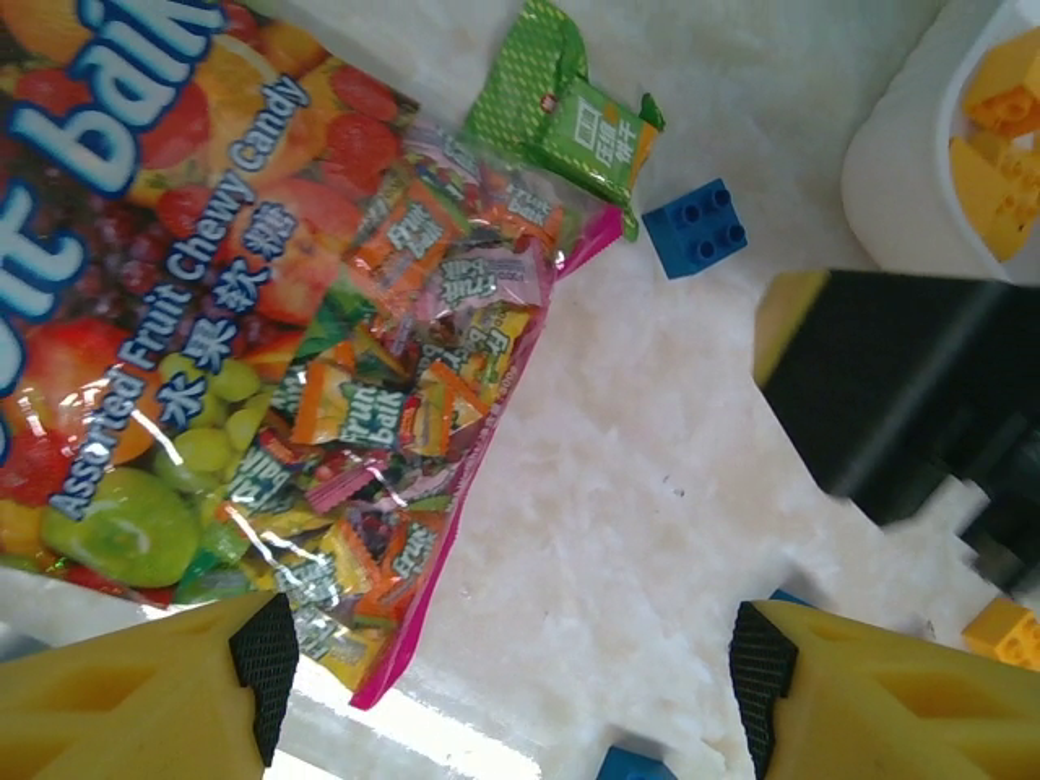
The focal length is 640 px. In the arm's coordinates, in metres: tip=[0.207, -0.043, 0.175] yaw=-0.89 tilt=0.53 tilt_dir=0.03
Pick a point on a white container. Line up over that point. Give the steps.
White container: at (904, 212)
Going straight down, the gripper lands at: (386, 483)
Error right in the picture ≈ 0.218 m
Error up in the picture ≈ 0.107 m
Picture right, in the arm's axes = (cos(yaw), sin(yaw)) = (cos(-0.89), sin(-0.89)) = (0.629, -0.777)
Picture up, in the arm's axes = (-sin(yaw), cos(yaw)) = (0.777, 0.629)
Move = error right * picture right + error up * picture up = 0.218 * (0.629, -0.777) + 0.107 * (0.777, 0.629) = (0.220, -0.102) m
New position = tip + move = (0.207, -0.043) + (0.220, -0.102) = (0.427, -0.145) m
Length of the move = sqrt(0.220^2 + (-0.102)^2) = 0.242 m
Lined up already (within 0.02 m)? 0.242 >= 0.02, so no
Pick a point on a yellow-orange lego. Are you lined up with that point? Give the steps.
Yellow-orange lego: at (1001, 101)
Going straight down, the gripper lands at: (386, 483)
Error right in the picture ≈ 0.307 m
Error up in the picture ≈ 0.174 m
Picture right, in the arm's axes = (cos(yaw), sin(yaw)) = (cos(-0.89), sin(-0.89)) = (0.629, -0.777)
Picture up, in the arm's axes = (-sin(yaw), cos(yaw)) = (0.777, 0.629)
Move = error right * picture right + error up * picture up = 0.307 * (0.629, -0.777) + 0.174 * (0.777, 0.629) = (0.328, -0.129) m
New position = tip + move = (0.207, -0.043) + (0.328, -0.129) = (0.535, -0.172) m
Length of the move = sqrt(0.328^2 + (-0.129)^2) = 0.352 m
Lined up (within 0.02 m)? 0.352 >= 0.02, so no
